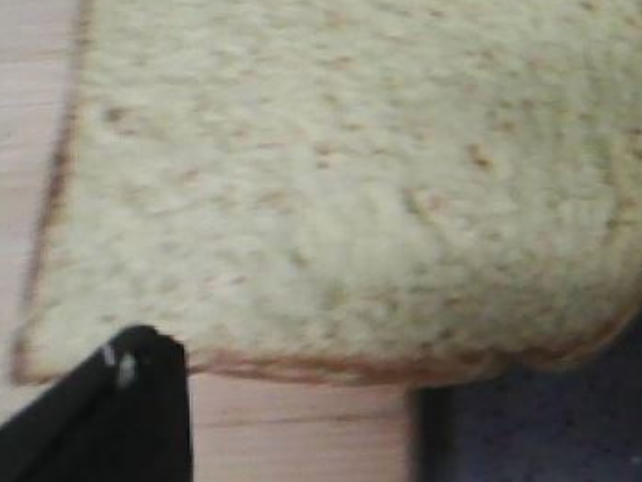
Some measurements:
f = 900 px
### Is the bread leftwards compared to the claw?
yes

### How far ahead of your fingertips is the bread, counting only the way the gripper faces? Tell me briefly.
About 96 mm, forward only.

